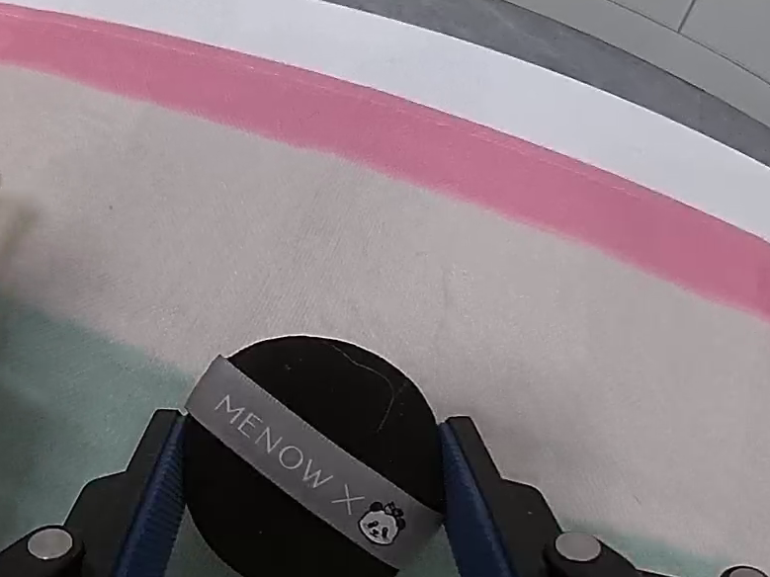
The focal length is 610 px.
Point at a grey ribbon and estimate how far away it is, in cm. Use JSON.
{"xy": [321, 476], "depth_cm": 11.2}
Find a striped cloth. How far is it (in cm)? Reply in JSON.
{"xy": [711, 405], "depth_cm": 14.5}
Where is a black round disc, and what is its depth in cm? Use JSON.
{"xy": [338, 387], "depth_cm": 12.0}
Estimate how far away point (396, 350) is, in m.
0.156
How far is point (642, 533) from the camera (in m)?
0.130
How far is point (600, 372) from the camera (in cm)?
15.1
